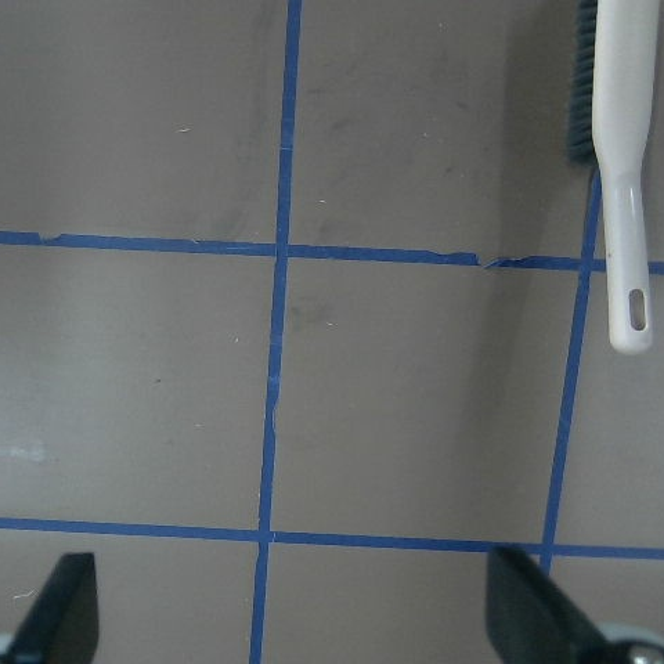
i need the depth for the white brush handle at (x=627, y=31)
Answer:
around 42 cm
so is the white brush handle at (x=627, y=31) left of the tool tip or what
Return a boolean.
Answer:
false
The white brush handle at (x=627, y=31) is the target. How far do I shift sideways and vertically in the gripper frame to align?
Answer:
right 24 cm, then up 23 cm
